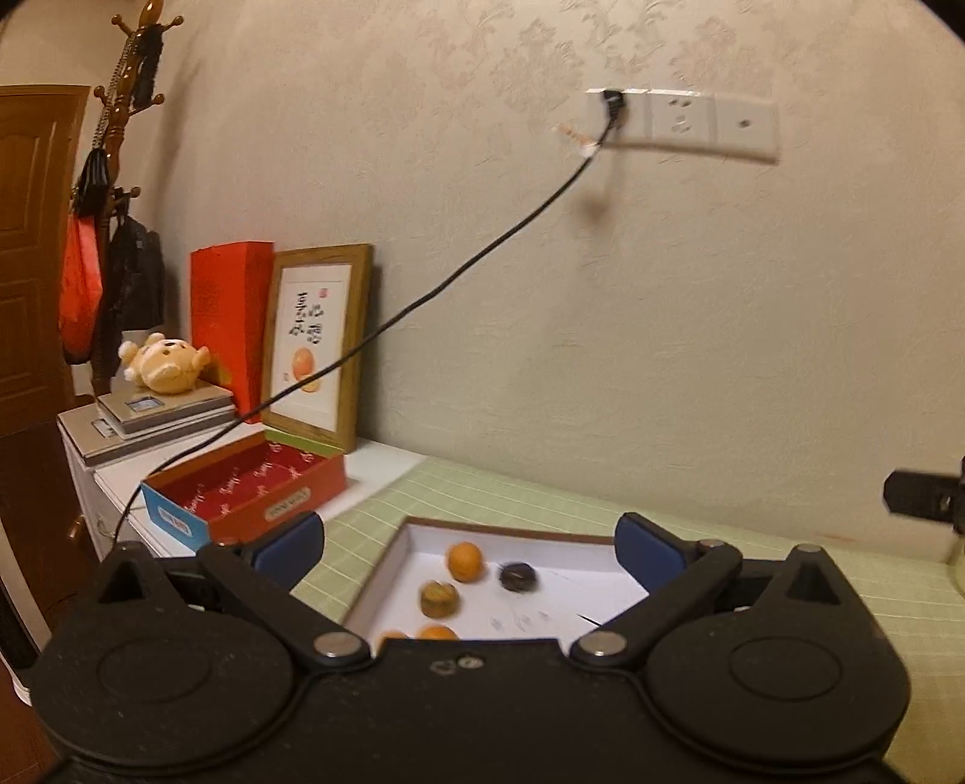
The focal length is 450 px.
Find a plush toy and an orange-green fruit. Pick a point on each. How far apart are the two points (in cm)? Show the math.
Plush toy: pixel (162, 366), depth: about 73.4 cm
Orange-green fruit: pixel (464, 559), depth: about 42.4 cm
Gap across the image: about 65.0 cm
Depth gap = 73.4 - 42.4 = 31.0 cm
Total distance = sqrt(gap across the image^2 + depth gap^2) = sqrt(65.0^2 + 31.0^2) = 72.0 cm
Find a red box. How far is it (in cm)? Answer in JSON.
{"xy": [229, 276], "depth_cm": 77.2}
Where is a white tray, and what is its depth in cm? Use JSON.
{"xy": [584, 584], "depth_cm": 43.2}
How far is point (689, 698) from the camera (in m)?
0.045
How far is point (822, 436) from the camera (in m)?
0.461
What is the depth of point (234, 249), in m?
0.753
